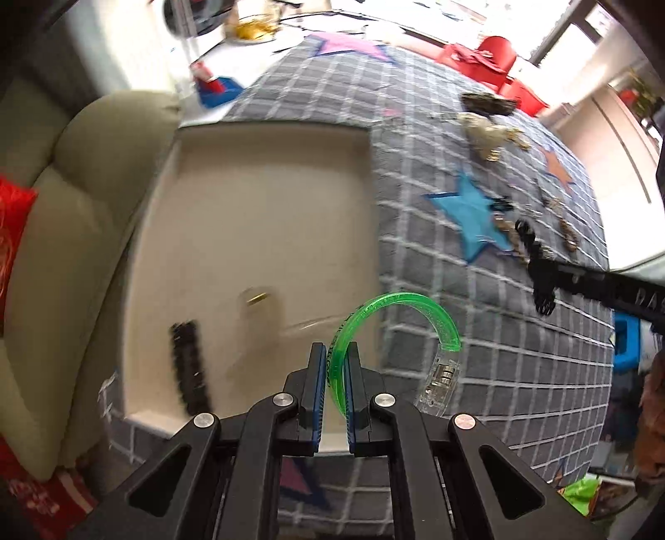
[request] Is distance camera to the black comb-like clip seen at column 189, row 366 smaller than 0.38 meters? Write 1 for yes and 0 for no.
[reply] 1
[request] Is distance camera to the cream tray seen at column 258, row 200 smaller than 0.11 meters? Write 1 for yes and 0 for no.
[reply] 0
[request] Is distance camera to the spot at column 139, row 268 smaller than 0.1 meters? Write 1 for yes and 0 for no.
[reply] 0
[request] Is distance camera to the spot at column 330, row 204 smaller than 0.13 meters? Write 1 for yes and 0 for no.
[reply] 0
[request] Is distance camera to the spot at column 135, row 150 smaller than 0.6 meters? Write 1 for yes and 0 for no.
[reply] 1
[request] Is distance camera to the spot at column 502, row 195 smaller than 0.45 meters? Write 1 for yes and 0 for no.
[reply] 1
